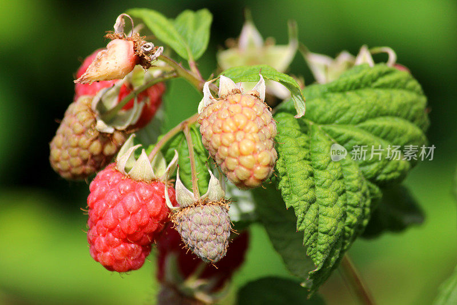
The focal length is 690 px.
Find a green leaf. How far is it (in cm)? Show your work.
Position in the image: (346, 178)
Opposite edges: (310, 286), (385, 66)
Size in pixels = √((385 - 310)² + (286 - 66)²) = 232 px
Real size ≈ 5.8 cm
Distance = focal length · real size / size in pixels = 690 · 5.8 / 232 = 17.2 cm
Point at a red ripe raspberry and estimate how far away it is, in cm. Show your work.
Position in the image: (124, 218)
Opposite edges: (115, 270), (131, 178)
Size in pixels = √((131 - 115)² + (270 - 178)²) = 93 px
Real size ≈ 2.2 cm
Distance = focal length · real size / size in pixels = 690 · 2.2 / 93 = 16.3 cm
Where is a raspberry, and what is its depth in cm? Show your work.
Position in the image: (239, 135)
Opposite edges: (221, 76), (255, 186)
Size in pixels = √((255 - 221)² + (186 - 76)²) = 115 px
Real size ≈ 2.4 cm
Distance = focal length · real size / size in pixels = 690 · 2.4 / 115 = 14.4 cm
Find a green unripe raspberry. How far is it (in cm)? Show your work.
Position in the image: (205, 229)
Opposite edges: (194, 204), (219, 260)
Size in pixels = √((219 - 194)² + (260 - 204)²) = 61 px
Real size ≈ 1.4 cm
Distance = focal length · real size / size in pixels = 690 · 1.4 / 61 = 15.8 cm
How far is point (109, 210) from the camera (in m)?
0.159
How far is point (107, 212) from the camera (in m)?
0.159
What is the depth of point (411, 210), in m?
0.222
